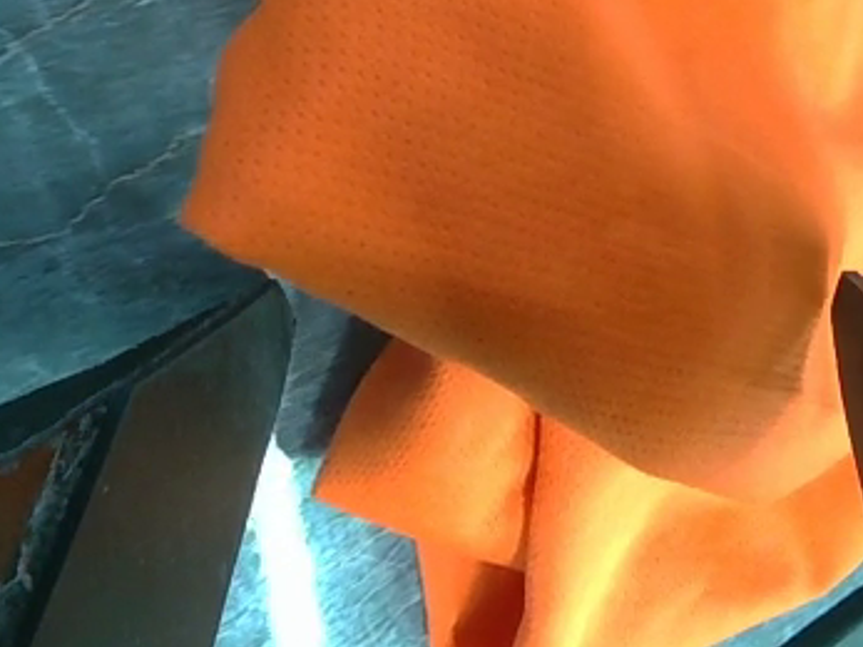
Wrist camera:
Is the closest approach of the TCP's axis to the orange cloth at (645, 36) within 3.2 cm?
Nope
